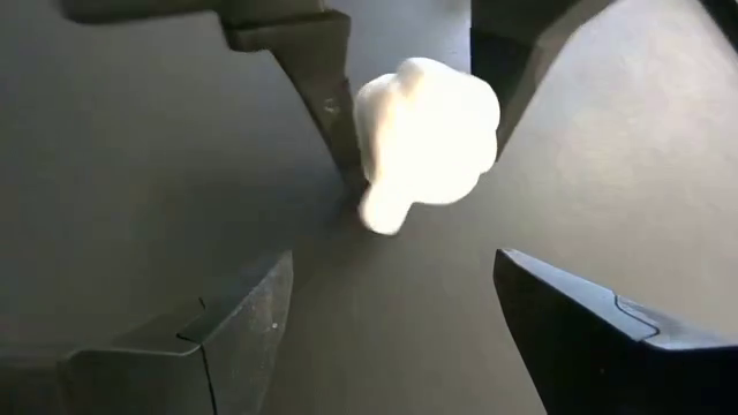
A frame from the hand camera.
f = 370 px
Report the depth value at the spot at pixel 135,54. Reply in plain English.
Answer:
The spot at pixel 135,54 has a depth from the camera of 17.1 cm.
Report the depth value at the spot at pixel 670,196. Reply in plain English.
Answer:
The spot at pixel 670,196 has a depth from the camera of 23.3 cm.
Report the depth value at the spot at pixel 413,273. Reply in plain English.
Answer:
The spot at pixel 413,273 has a depth from the camera of 16.2 cm.
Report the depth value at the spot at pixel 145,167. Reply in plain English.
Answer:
The spot at pixel 145,167 has a depth from the camera of 14.9 cm.
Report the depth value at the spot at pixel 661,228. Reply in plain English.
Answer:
The spot at pixel 661,228 has a depth from the camera of 21.7 cm.
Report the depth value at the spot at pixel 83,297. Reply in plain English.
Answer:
The spot at pixel 83,297 has a depth from the camera of 12.5 cm.
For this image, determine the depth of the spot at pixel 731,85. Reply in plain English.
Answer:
From the viewpoint of this photo, the spot at pixel 731,85 is 32.2 cm away.
